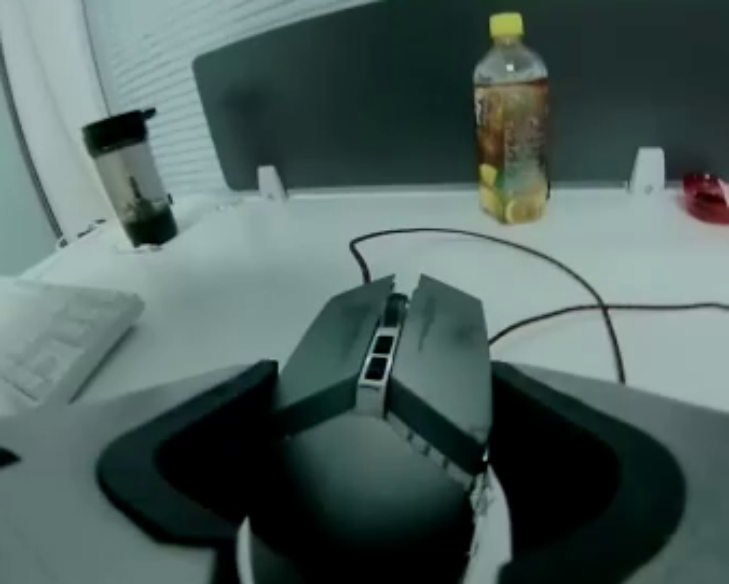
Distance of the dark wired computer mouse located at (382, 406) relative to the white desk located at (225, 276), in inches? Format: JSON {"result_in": 11.4}
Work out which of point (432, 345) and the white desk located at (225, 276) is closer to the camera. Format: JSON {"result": "point (432, 345)"}
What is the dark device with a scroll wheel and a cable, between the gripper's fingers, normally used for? It is used for moving the pointer and clicking on a computer.
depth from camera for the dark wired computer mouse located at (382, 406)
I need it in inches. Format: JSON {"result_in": 4.0}
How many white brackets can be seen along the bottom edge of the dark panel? Two white brackets can be seen.
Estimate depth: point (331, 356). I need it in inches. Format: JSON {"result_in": 4.2}
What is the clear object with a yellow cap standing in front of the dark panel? A plastic drink bottle
